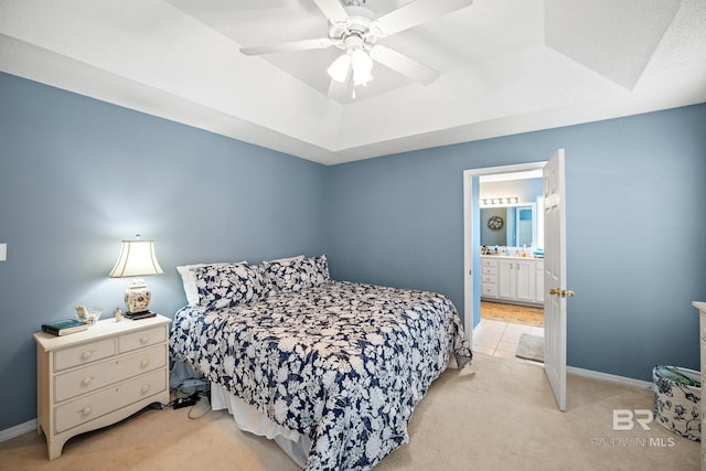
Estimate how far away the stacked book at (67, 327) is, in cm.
194.2
